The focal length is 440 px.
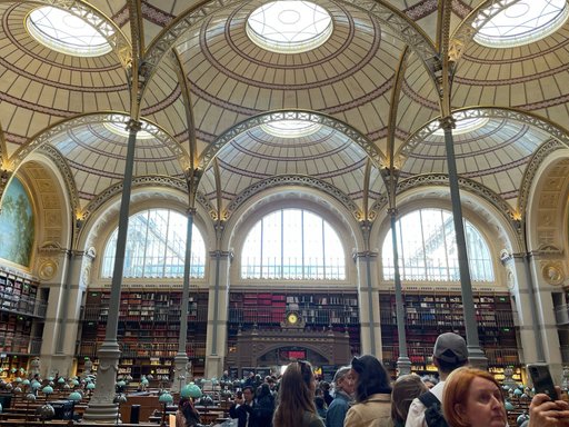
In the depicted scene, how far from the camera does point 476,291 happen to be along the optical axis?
2540 cm

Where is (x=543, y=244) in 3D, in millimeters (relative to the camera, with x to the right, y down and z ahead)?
(13307, 1572, 23606)

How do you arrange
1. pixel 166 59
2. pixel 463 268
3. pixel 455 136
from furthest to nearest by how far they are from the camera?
pixel 455 136 > pixel 166 59 > pixel 463 268

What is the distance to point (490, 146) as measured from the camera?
23.3 m

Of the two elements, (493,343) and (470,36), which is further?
(493,343)

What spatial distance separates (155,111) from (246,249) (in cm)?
1021

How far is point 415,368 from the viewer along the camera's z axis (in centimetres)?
2414

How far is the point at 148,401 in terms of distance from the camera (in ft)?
41.8

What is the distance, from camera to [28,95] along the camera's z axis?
1809cm

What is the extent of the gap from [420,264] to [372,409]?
24.9 metres

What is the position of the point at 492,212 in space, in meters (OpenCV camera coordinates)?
(11.24, -0.03, 24.70)

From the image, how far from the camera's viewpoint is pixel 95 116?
18700 millimetres

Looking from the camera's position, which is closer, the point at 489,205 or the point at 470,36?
the point at 470,36

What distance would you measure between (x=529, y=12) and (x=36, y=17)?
1826cm

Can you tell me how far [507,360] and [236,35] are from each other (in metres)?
21.2

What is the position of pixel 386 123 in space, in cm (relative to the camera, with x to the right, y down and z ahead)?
(452, -400, 2011)

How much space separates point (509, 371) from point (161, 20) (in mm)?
20915

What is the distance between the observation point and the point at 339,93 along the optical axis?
1993cm

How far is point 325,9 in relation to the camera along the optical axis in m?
16.5

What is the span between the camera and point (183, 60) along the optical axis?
17321mm

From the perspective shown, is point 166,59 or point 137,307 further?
point 137,307

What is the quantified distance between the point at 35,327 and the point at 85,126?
10895mm

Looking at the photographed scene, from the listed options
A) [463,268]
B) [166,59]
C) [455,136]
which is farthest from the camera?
[455,136]
